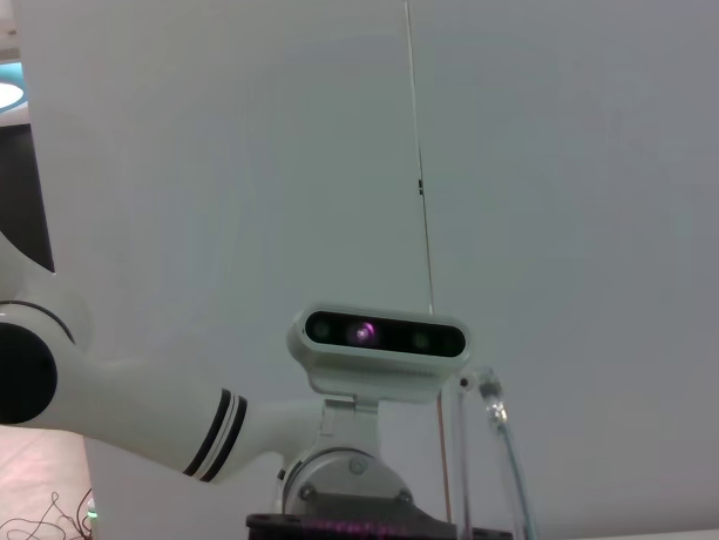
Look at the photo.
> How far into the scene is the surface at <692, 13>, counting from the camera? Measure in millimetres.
About 682 millimetres
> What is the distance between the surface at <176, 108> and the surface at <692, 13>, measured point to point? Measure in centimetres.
About 51.7 centimetres
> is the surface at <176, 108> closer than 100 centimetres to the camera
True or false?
True
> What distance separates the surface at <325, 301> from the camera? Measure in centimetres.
About 76.3 centimetres
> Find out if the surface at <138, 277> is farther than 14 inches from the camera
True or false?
True
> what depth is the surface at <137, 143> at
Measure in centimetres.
About 75.4 centimetres
